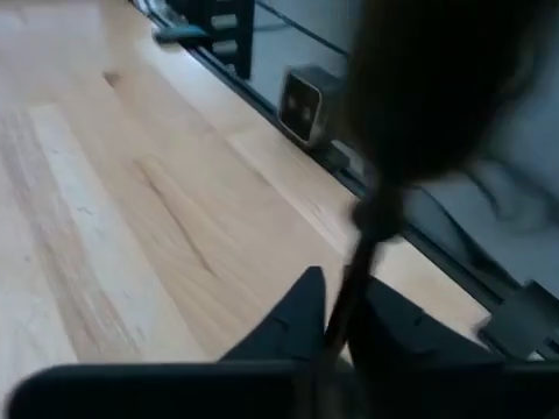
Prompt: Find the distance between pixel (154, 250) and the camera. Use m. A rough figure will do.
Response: It's 0.23 metres away.

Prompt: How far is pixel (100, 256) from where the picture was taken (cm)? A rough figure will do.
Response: 22 centimetres, roughly.

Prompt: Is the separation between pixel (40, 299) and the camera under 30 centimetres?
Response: yes

